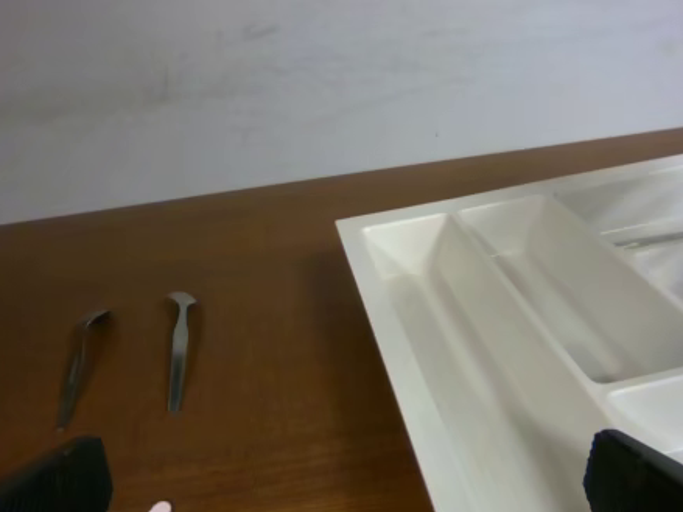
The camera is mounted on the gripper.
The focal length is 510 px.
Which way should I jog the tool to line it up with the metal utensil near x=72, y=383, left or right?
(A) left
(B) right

A

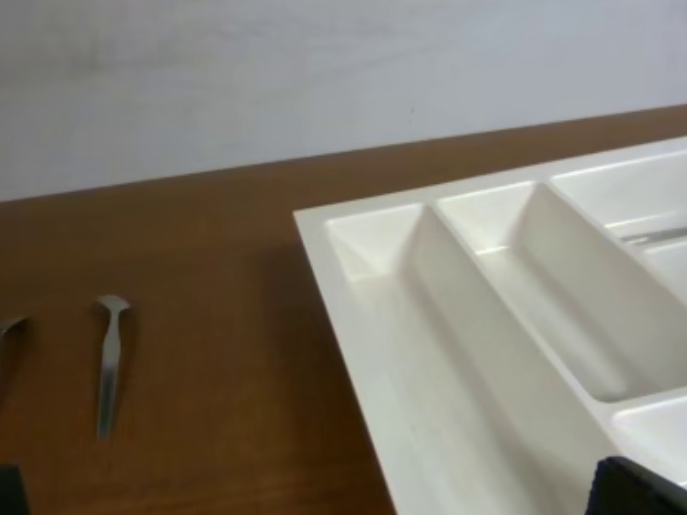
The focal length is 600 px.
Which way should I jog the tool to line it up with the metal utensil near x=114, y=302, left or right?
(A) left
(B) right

A

